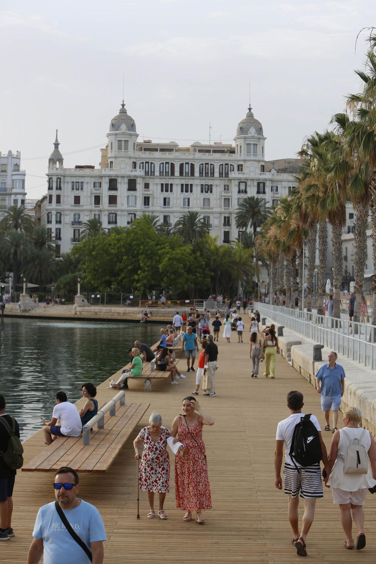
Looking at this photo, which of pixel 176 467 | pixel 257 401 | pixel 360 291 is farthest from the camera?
pixel 360 291

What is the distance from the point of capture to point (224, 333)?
4028 cm

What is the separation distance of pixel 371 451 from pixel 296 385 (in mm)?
14130

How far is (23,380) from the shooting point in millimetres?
27985

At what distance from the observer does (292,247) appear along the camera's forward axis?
162 ft

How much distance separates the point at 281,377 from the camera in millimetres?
23370

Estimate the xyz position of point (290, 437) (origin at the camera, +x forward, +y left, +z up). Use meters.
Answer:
(7.34, -1.11, -1.69)

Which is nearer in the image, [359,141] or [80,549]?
[80,549]

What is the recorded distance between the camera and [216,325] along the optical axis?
38622 millimetres

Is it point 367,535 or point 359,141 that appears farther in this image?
point 359,141

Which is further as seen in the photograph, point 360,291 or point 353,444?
point 360,291

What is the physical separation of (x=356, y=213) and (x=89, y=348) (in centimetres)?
1920

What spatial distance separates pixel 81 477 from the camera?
1077cm

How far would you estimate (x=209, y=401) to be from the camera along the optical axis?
18325mm

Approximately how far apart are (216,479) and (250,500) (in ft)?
3.98

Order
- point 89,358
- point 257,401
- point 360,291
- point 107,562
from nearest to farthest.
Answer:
point 107,562, point 257,401, point 360,291, point 89,358

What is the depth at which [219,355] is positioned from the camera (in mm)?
31184

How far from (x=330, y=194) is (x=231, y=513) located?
23483mm

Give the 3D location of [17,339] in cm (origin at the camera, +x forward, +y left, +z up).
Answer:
(4638, 1166, -397)

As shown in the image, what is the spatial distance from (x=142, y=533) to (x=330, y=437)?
6258mm

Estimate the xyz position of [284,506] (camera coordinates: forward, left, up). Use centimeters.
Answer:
(925, -133, -308)

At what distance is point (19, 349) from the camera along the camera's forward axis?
39972 mm

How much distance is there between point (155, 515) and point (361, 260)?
21.8 meters
